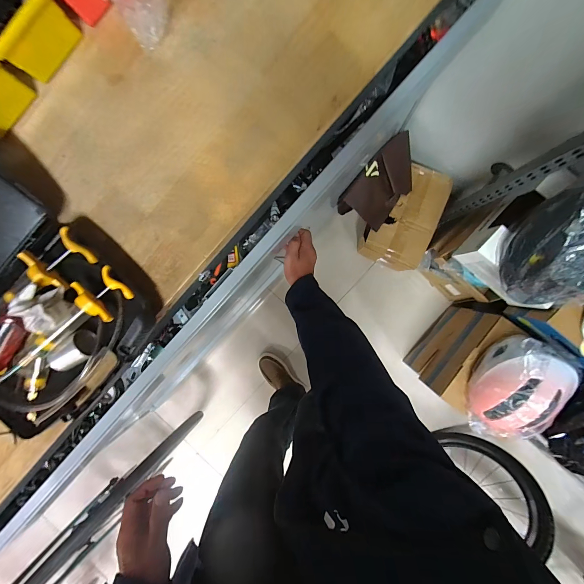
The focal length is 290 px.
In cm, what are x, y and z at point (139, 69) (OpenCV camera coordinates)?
(-21.2, -31.1, 40.7)

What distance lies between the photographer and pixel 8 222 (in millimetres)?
409

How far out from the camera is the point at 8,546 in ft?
4.545

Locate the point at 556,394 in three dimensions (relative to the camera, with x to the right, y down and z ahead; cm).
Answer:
(65.4, 25.3, 72.2)

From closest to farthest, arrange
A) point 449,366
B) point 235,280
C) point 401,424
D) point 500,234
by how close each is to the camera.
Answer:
point 401,424
point 235,280
point 500,234
point 449,366

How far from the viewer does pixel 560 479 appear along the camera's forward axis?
122.4 centimetres

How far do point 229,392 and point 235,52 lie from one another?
3.942 ft

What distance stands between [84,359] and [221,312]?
656 millimetres

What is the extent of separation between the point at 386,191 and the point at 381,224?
0.115 meters

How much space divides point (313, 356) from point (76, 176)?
450 mm

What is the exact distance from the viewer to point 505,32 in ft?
2.250

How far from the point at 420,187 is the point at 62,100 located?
3.350ft

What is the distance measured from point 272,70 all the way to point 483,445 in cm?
126.7

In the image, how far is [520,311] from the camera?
2.711 ft

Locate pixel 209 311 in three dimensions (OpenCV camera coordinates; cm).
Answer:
(-14.1, 3.3, 50.0)

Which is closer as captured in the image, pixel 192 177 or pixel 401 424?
pixel 401 424

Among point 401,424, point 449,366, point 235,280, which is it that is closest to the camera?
point 401,424

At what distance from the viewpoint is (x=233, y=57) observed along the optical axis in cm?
40.3

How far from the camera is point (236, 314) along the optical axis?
109.0 centimetres

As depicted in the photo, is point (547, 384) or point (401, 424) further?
point (547, 384)

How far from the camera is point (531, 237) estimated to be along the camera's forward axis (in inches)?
25.83

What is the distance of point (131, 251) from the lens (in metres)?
0.419

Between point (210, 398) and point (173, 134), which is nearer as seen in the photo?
point (173, 134)
